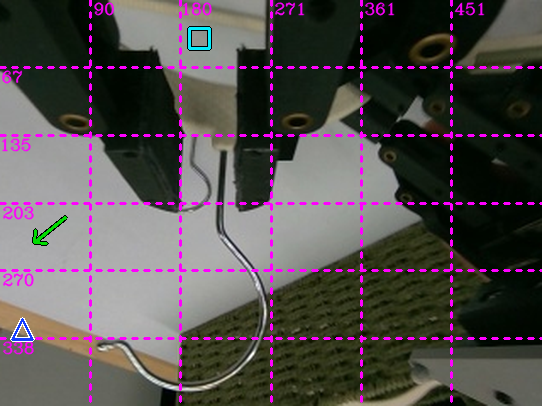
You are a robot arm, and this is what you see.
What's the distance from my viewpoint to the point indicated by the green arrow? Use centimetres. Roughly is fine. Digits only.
29
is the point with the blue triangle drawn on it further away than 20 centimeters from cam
yes
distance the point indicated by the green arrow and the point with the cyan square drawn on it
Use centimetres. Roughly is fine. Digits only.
22
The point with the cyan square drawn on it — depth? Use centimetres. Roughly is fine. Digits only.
20
